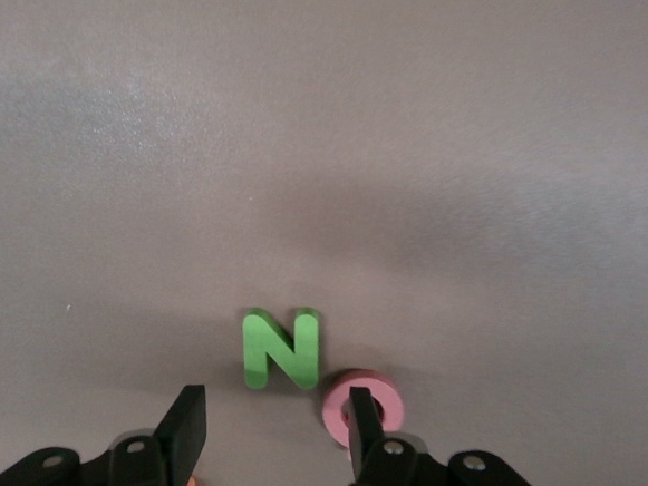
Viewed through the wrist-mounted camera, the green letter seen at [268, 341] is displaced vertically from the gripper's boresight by 0.029 m up.
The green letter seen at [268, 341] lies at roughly 0.171 m from the camera.
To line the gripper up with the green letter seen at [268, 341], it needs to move 0.003 m to the left.
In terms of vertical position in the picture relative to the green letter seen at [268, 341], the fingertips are further down.
